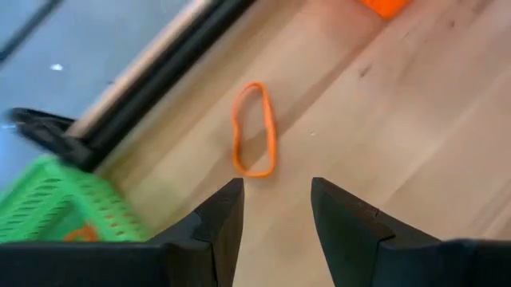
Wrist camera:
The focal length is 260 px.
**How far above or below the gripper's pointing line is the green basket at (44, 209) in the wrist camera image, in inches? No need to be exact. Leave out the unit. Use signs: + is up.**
-2

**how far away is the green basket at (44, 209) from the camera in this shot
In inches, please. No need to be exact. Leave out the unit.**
8

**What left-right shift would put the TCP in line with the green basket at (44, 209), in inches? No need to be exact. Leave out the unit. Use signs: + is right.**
-7

